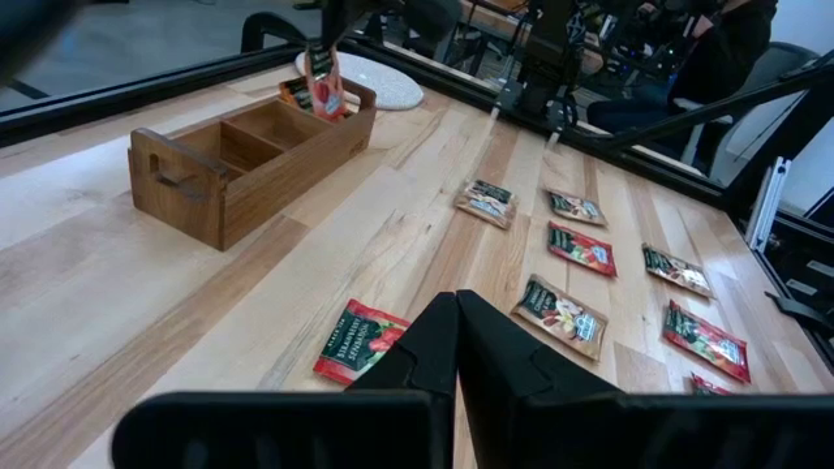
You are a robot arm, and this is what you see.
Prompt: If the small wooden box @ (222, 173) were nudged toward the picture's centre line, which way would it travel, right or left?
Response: Right

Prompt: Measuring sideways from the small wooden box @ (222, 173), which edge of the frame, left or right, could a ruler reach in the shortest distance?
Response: Left

